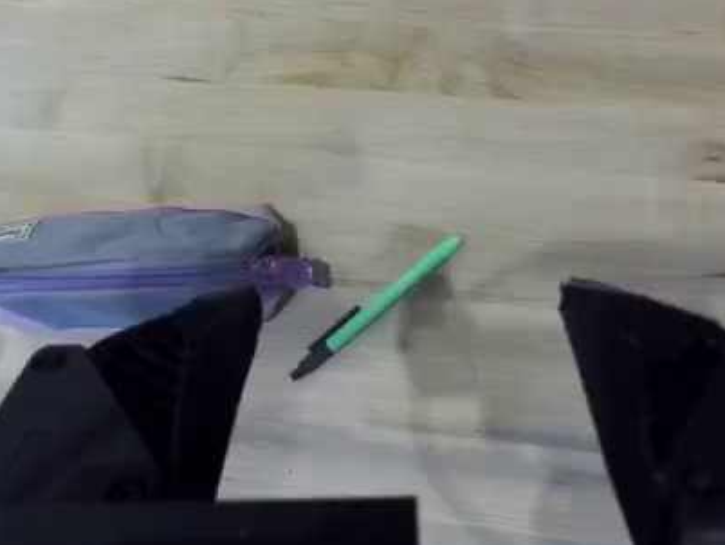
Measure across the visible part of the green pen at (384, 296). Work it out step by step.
Real span ≈ 14.6 cm
Edges: (290, 374), (459, 236)
Span in pixels = √((459 − 290)² + (374 − 236)²) = 218 px
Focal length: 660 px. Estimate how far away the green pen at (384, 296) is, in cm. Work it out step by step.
Depth = focal length × real span / span in pixels = 660 × 14.6 / 218 = 44.2 cm
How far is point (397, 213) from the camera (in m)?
0.445
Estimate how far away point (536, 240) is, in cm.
43.3
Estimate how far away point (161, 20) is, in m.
0.475
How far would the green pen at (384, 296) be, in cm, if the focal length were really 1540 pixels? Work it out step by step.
Depth = focal length × real span / span in pixels = 1540 × 14.6 / 218 = 103.1 cm
